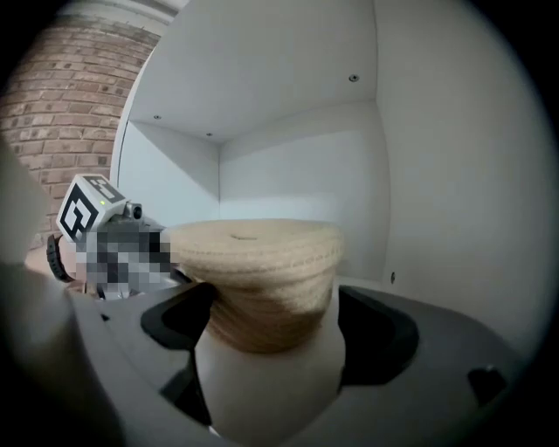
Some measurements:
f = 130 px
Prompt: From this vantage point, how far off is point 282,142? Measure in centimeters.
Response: 24.6 cm

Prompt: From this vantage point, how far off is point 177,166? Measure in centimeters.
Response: 24.8 cm

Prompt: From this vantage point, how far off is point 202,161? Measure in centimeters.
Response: 29.9 cm

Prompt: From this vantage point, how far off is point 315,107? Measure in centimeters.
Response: 18.8 cm

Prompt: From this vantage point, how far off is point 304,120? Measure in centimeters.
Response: 21.5 cm

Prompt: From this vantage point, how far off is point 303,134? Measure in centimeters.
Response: 22.1 cm

